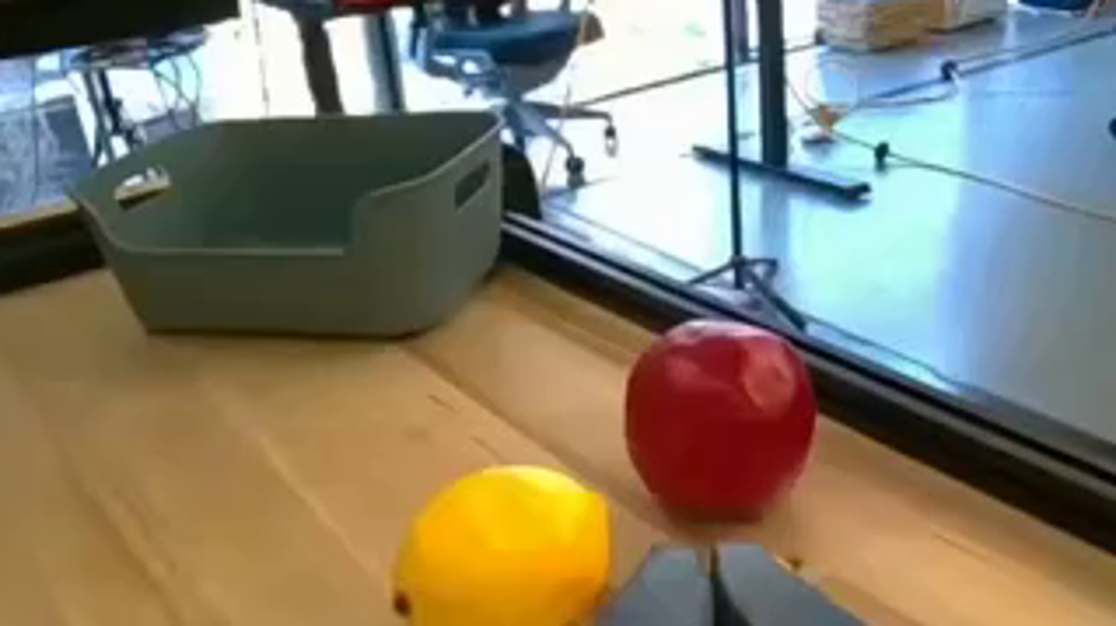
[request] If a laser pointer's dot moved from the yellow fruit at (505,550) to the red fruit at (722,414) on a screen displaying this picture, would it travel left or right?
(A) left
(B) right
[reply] B
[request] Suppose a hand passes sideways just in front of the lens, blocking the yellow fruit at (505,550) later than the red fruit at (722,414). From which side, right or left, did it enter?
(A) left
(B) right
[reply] B
